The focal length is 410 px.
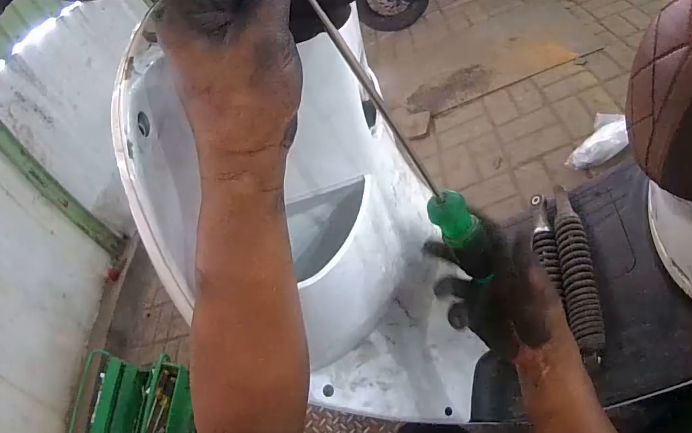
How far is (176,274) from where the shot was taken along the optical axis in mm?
265

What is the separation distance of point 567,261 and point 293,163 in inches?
18.51

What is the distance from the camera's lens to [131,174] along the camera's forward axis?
220mm

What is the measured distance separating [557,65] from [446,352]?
53.08 inches

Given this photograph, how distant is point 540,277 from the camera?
30.1 centimetres

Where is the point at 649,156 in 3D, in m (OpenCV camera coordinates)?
(0.295, -0.054, 0.320)

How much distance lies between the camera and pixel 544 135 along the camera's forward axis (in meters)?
1.207

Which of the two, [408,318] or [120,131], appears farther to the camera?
[408,318]

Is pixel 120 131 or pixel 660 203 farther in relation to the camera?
pixel 660 203

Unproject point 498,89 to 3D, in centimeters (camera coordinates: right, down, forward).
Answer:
(60.4, -50.8, 151.4)

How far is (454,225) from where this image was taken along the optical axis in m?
0.309

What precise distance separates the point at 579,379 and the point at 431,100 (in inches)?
58.72

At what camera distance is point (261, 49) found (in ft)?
0.564

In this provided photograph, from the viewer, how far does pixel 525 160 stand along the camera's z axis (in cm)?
120.5

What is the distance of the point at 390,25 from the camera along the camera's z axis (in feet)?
7.574

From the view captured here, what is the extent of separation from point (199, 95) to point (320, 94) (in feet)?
0.475

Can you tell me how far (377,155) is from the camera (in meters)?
0.376

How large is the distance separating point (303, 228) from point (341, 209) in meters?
0.042

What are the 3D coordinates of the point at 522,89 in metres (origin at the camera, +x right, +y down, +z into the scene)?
(0.664, -0.480, 1.413)

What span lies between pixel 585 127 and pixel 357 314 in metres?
1.120
